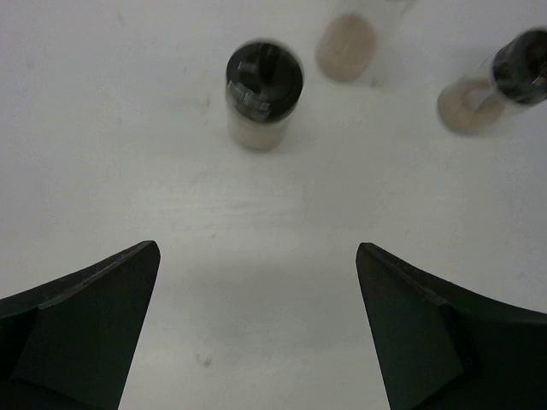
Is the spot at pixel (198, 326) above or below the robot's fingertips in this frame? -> below
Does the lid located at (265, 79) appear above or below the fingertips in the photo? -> above
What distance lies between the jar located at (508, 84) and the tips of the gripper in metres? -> 0.295 m
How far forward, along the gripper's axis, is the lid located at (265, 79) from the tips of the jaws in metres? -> 0.177 m
